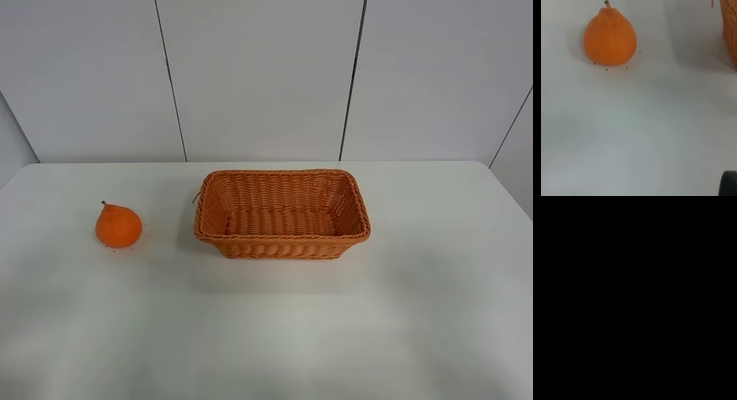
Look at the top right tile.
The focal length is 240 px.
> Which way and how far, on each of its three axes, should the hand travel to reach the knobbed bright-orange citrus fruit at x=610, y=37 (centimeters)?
1.2 cm to the left, 4.4 cm up, 32.7 cm forward
